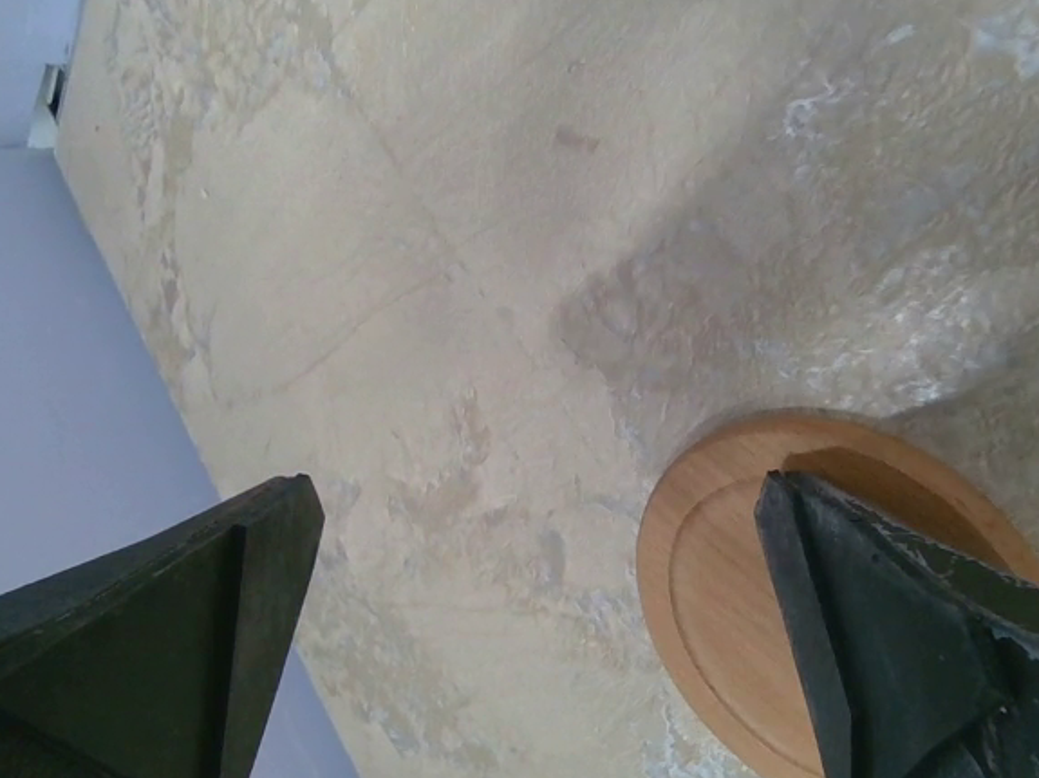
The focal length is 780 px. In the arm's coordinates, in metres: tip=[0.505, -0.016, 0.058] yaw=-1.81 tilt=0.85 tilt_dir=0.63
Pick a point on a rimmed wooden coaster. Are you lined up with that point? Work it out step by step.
Rimmed wooden coaster: at (703, 574)
Where the gripper would land if it went straight down: (662, 427)
Offset right in the image ~ 0.016 m
Offset up in the image ~ -0.029 m
Image right, in the arm's axes = (cos(yaw), sin(yaw)) = (cos(-1.81), sin(-1.81)) = (-0.237, -0.972)
Image up, in the arm's axes = (-sin(yaw), cos(yaw)) = (0.972, -0.237)
Move = offset right * image right + offset up * image up = 0.016 * (-0.237, -0.972) + (-0.029) * (0.972, -0.237) = (-0.032, -0.009) m
Target = tip + move = (0.505, -0.016) + (-0.032, -0.009) = (0.473, -0.025) m
Length of the move = sqrt((-0.032)**2 + (-0.009)**2) = 0.033 m
Lined up (within 0.02 m)? 0.033 >= 0.02, so no
